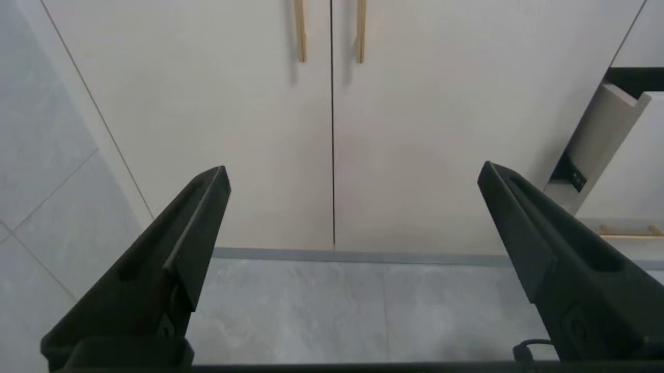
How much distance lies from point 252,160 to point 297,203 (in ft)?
0.431

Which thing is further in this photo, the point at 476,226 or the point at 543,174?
the point at 476,226

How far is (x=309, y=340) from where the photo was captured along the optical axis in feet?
2.409

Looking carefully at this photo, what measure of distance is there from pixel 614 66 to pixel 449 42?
24.9 cm

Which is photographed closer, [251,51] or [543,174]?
[251,51]

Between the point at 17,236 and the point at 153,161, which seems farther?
the point at 153,161

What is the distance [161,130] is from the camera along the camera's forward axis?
0.585 m

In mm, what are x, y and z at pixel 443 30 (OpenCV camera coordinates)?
(155, -228, 461)

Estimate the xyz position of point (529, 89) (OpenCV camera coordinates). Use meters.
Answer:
(0.303, -0.162, 0.508)

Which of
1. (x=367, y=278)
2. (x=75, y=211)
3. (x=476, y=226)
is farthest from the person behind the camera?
(x=367, y=278)

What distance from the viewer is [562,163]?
60.0 centimetres

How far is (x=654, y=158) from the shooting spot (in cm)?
48.7

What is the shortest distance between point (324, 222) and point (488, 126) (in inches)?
14.45

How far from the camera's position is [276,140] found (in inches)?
23.32

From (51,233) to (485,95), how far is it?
723mm

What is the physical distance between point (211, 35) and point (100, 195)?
14.89 inches

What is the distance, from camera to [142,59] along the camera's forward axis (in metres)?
0.506

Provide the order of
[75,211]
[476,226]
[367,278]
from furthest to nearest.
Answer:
[367,278] > [476,226] > [75,211]

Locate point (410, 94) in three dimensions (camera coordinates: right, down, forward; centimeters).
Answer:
(12.3, -15.7, 52.5)

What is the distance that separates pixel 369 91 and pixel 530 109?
25.9 centimetres

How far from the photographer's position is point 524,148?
1.897 ft

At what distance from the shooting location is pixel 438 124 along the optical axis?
1.827 ft

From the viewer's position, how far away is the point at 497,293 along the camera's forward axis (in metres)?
0.809
